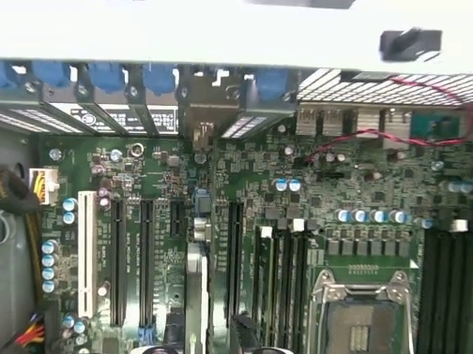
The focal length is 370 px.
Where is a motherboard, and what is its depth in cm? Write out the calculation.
Location: (288, 229)
Edge pixels: (43, 288), (423, 252)
Size in the image = √((423 - 43)² + (288 - 252)²) = 382 px
Actual size ≈ 27.3 cm
Distance = focal length · actual size / size in the image = 370 · 27.3 / 382 = 26.4 cm
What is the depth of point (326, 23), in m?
0.11
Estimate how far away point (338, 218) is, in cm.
25.7
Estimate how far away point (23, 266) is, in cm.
24.7
